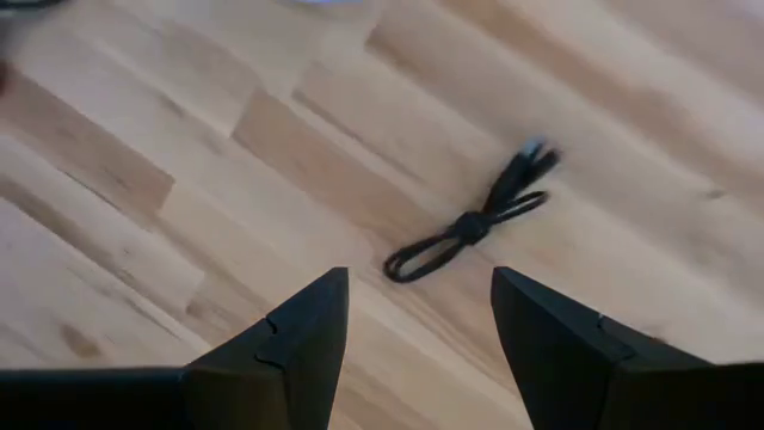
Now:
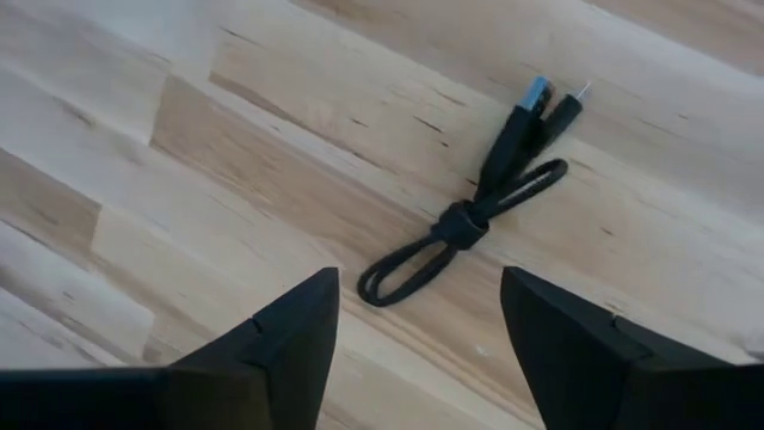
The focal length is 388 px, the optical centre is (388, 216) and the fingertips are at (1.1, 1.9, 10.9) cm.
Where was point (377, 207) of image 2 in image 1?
[408, 208]
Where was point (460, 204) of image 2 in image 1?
[471, 213]
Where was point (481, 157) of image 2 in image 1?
[488, 182]
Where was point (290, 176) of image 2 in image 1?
[344, 177]
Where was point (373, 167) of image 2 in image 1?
[409, 179]
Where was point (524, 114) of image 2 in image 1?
[523, 157]
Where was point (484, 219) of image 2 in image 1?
[486, 225]
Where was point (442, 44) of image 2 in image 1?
[470, 99]
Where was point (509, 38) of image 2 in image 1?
[516, 104]
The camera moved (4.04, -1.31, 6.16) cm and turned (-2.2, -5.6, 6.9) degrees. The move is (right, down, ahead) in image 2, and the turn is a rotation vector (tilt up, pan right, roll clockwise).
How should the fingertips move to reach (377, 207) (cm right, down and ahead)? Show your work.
In image 1: (408, 208)
Lens distortion: small
Corrected for the turn = (408, 208) rotated by (2.2, 5.6, -6.9) degrees = (444, 188)
Shift in x = 444 - 377 = 67 px
Pixels from centre = 444 - 388 = 56 px
Depth = (focal length × move right - pixels from centre × move ahead) / shift = (388 × 4.04 - 56 × 6.16) / 67 = (1567.52 - 344.96) / 67 = 1222.56 / 67 = 18.2 cm
Right of the camera = (x - centre x) × depth / focal length = (377 - 388) × 18.2 / 388 = -0.5 cm
Down from the camera = (y - centre y) × depth / focal length = (207 - 216) × 18.2 / 388 = -0.4 cm
Offset = (right, down, depth) - fingertips = (-0.5, -0.4, 18.2) - (1.1, 1.9, 10.9) = (-1.6, -2.3, 7.3) cm
Between the fingers? no
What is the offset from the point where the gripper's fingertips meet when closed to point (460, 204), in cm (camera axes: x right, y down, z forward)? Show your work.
In image 1: (471, 213)
Lens distortion: small
Corrected for the turn = (471, 213) rotated by (2.2, 5.6, -6.9) degrees = (510, 185)
Shift in x = 510 - 460 = 50 px
Pixels from centre = 510 - 388 = 122 px
Depth = (focal length × move right - pixels from centre × move ahead) / shift = (388 × 4.04 - 122 × 6.16) / 50 = (1567.52 - 751.52) / 50 = 816 / 50 = 16.3 cm
Right of the camera = (x - centre x) × depth / focal length = (460 - 388) × 16.3 / 388 = 3.0 cm
Down from the camera = (y - centre y) × depth / focal length = (204 - 216) × 16.3 / 388 = -0.5 cm
Offset = (right, down, depth) - fingertips = (3.0, -0.5, 16.3) - (1.1, 1.9, 10.9) = (1.9, -2.4, 5.4) cm
Between the fingers? no
